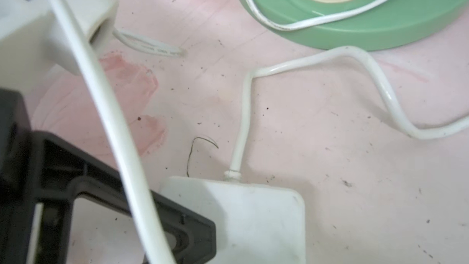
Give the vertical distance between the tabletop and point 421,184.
0.0 cm.
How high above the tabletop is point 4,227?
9.0 cm.
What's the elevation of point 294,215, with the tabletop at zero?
2.2 cm.
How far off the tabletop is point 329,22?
2.0 cm.
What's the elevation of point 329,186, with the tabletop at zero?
0.0 cm.
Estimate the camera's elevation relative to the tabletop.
16.0 cm.
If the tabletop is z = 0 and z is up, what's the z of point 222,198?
2.3 cm.
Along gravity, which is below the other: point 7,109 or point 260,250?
Point 260,250.
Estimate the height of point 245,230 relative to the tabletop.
2.2 cm.
